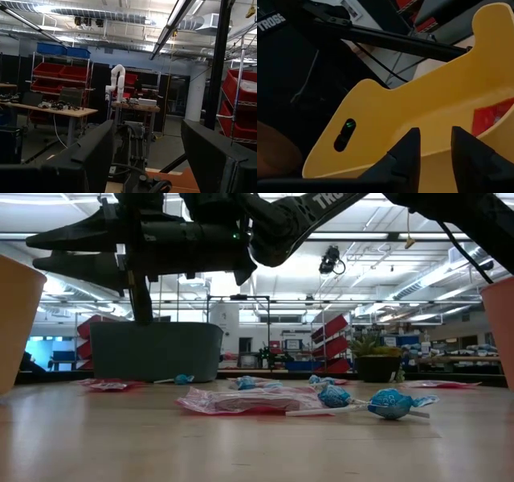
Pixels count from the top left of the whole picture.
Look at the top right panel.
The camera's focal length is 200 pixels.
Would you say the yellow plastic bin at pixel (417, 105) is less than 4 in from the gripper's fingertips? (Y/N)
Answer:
N
